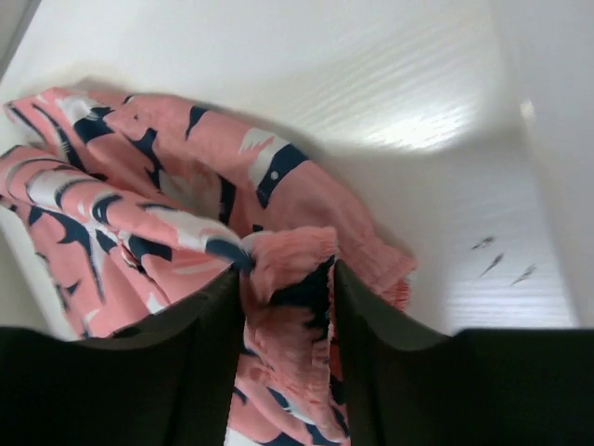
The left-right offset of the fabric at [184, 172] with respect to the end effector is 80mm to the left.
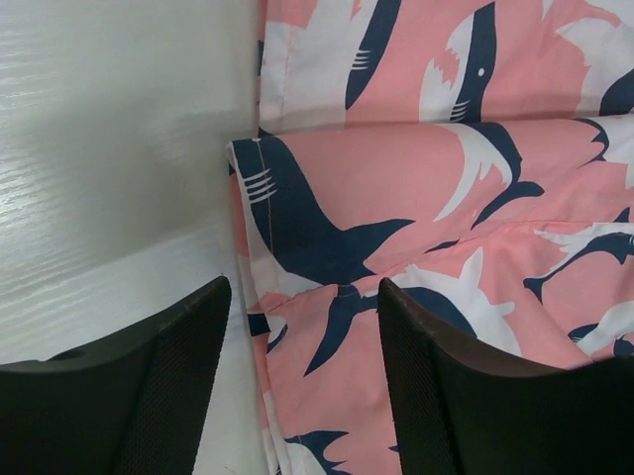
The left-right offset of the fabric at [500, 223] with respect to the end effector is 116mm to the right.
